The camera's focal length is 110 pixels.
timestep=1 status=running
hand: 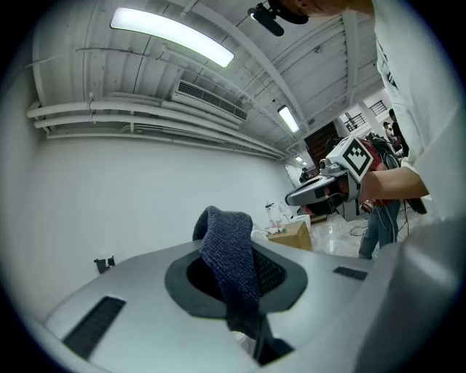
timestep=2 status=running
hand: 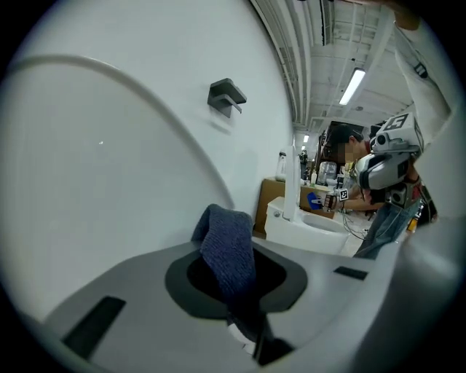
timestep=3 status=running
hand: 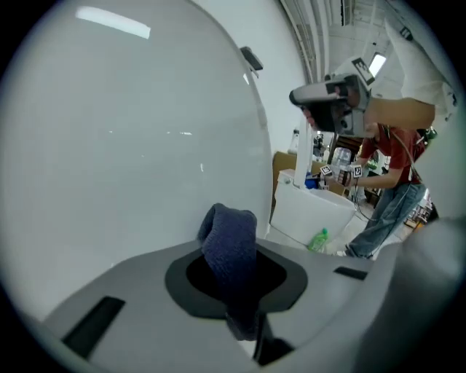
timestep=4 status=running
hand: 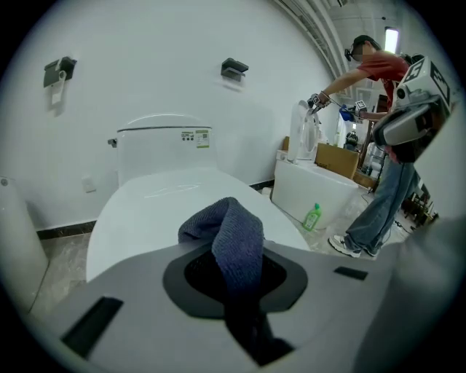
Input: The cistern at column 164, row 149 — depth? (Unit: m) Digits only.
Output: 0.35
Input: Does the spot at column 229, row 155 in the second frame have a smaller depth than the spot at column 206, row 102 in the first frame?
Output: Yes.
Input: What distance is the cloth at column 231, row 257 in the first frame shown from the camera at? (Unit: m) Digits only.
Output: 0.06
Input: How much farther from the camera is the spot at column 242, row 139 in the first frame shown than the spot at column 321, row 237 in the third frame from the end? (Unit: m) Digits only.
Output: 1.76
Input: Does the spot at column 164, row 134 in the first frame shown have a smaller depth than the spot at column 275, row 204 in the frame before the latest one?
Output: No.
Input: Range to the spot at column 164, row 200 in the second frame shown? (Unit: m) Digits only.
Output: 0.33
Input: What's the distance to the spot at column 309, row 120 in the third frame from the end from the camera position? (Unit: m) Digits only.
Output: 3.13
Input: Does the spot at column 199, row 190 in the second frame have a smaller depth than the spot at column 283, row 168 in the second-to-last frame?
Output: Yes.
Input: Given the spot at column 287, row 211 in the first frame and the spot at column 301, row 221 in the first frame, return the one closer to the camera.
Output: spot at column 301, row 221 in the first frame
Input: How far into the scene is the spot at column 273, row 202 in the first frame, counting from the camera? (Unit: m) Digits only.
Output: 2.84
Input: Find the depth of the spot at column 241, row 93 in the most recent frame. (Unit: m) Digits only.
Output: 0.71
